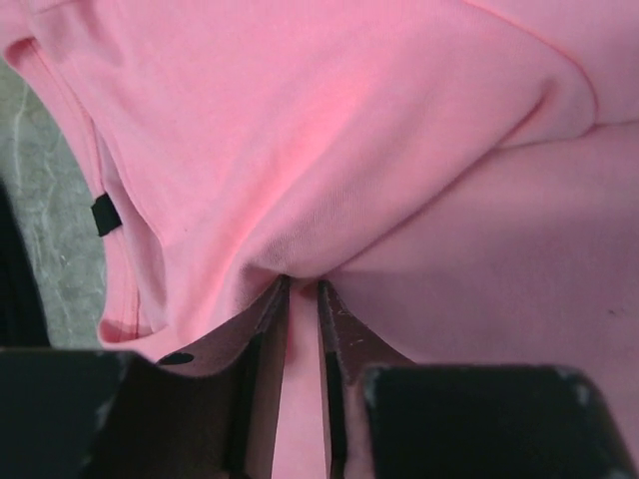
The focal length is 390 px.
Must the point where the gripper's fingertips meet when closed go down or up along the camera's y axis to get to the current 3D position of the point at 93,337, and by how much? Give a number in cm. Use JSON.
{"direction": "down", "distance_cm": 4.1}

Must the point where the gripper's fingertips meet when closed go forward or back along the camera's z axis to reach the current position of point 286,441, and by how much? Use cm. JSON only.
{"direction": "forward", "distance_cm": 4.1}

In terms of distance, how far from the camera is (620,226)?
0.351 ft

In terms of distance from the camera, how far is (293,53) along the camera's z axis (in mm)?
123

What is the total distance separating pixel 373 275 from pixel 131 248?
115mm

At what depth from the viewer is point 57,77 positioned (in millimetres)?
175

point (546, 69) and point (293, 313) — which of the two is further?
point (293, 313)

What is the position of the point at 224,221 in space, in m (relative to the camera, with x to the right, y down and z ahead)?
(-0.037, -0.008, 0.153)

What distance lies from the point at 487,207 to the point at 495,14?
5.2 cm

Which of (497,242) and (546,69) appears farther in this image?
(497,242)

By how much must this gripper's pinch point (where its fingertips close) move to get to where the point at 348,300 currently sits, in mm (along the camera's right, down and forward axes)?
(18, 5, 2)

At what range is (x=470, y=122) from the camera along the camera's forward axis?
10.4 centimetres

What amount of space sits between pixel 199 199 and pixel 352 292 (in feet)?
0.242

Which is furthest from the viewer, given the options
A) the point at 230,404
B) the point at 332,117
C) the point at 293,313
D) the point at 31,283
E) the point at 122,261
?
the point at 31,283

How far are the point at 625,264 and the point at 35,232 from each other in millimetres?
279

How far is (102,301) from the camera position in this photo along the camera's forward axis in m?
0.220

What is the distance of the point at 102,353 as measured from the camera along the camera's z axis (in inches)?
1.36

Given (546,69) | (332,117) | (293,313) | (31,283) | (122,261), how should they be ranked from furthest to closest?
(31,283), (122,261), (293,313), (332,117), (546,69)

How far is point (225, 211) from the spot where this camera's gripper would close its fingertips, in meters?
0.042

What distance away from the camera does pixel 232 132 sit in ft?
0.473

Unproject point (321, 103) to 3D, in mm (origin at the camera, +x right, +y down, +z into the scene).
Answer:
(1, -43, 122)

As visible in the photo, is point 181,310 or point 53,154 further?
point 53,154

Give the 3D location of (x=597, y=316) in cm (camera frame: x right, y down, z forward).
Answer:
(8.4, 2.3, 11.6)

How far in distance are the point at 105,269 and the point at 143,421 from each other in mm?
198

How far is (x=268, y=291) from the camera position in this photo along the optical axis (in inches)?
5.06

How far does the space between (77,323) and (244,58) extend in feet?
0.647

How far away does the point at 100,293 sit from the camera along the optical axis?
21.8 centimetres
